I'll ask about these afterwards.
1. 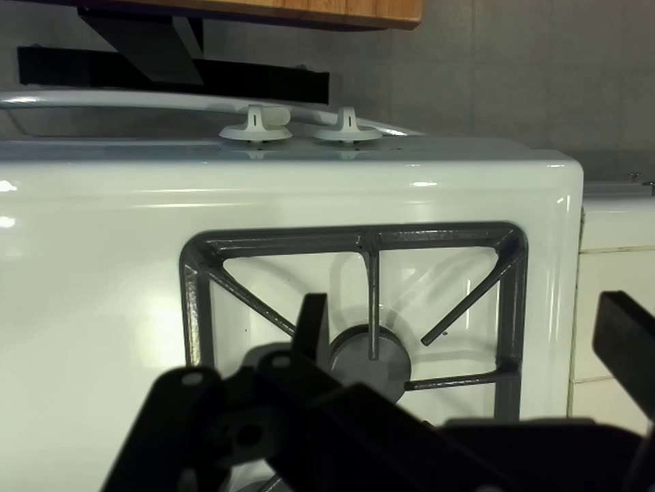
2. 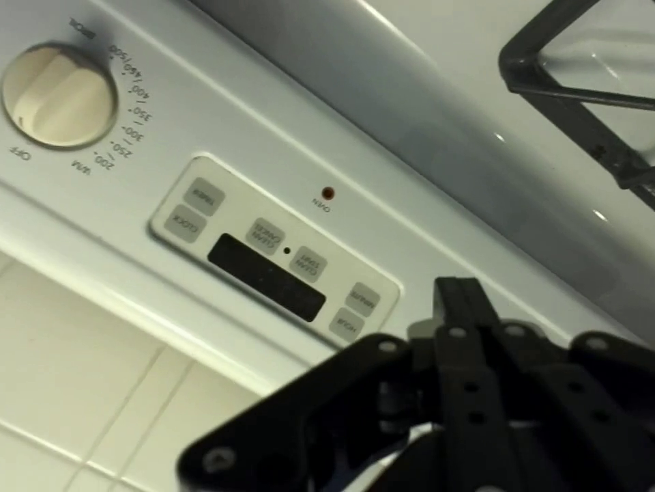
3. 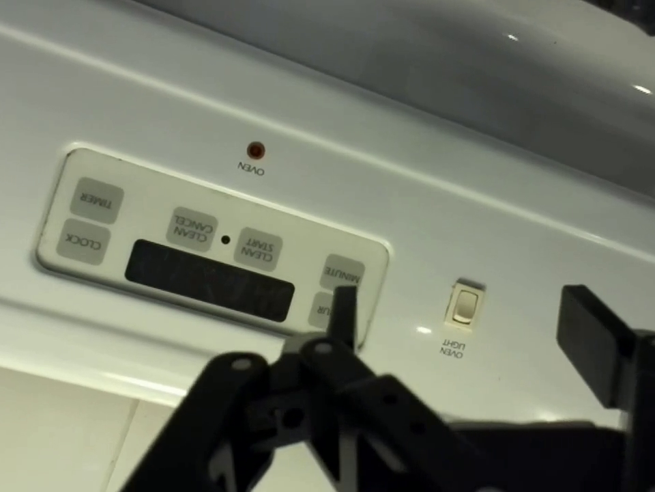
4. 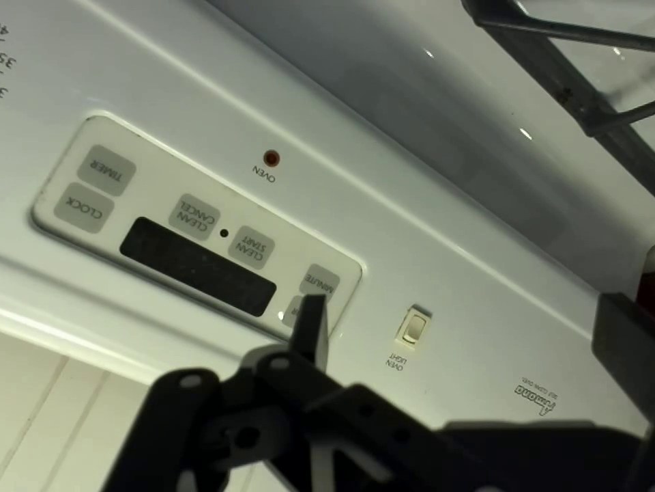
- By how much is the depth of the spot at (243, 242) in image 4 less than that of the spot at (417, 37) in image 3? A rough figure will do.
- 7 centimeters.
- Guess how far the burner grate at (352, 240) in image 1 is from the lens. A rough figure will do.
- 35 centimeters.
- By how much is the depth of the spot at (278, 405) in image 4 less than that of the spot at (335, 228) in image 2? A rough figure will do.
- 19 centimeters.
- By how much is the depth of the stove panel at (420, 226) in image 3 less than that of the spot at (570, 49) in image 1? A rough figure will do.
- 99 centimeters.
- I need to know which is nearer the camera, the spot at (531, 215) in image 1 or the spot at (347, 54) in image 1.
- The spot at (531, 215) in image 1.
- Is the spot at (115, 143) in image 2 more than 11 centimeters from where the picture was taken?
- Yes.
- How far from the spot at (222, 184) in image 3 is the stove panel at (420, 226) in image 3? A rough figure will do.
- 9 centimeters.
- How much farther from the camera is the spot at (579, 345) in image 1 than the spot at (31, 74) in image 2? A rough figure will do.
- 14 centimeters.
